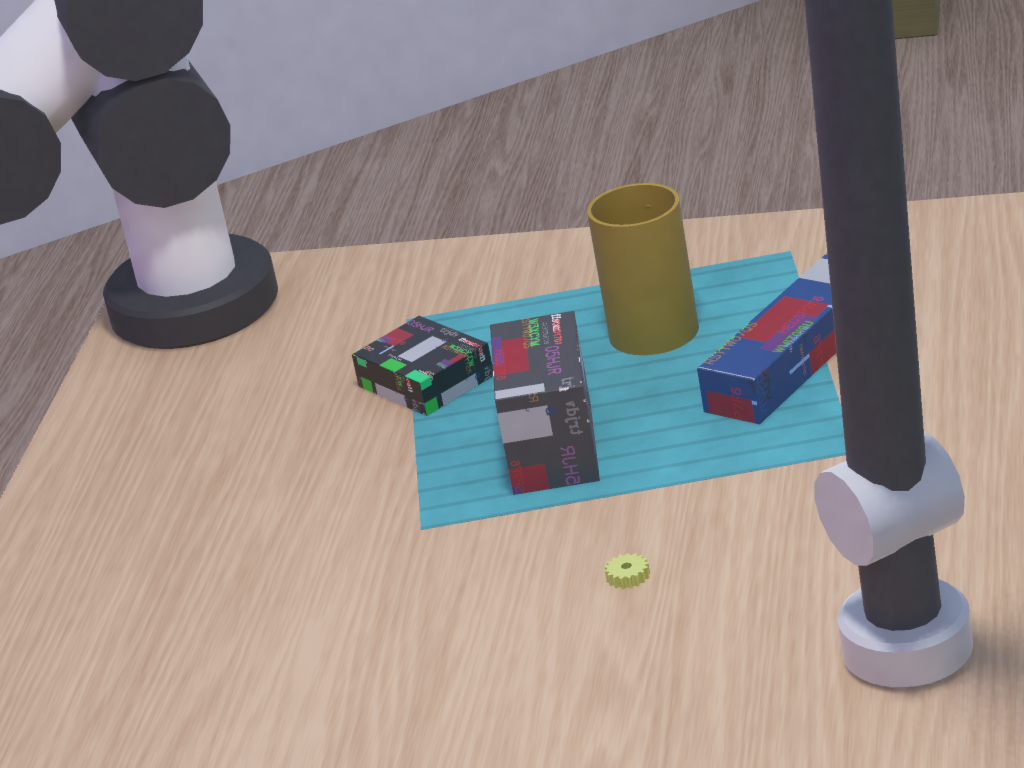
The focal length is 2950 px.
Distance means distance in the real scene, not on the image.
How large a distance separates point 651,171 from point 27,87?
2.259m

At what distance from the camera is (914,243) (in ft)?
7.776

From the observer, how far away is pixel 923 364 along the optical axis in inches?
86.78

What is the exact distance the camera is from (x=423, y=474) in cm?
218.6

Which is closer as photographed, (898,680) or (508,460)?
(898,680)

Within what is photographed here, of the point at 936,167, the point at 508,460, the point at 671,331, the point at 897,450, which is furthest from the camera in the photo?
the point at 936,167

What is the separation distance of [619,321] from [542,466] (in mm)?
195

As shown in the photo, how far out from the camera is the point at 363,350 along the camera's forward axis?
2.303m

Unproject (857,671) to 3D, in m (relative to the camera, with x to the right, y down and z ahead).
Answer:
(0.219, 0.182, 1.873)

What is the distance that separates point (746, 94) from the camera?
4686 mm

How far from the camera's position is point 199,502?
220.6cm

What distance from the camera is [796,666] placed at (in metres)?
1.903

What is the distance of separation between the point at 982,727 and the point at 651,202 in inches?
24.34

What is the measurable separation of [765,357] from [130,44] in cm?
55.7

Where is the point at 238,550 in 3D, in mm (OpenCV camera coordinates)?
(-198, 121, 2138)

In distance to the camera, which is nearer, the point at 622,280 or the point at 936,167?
the point at 622,280

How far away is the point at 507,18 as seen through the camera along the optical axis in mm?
4817
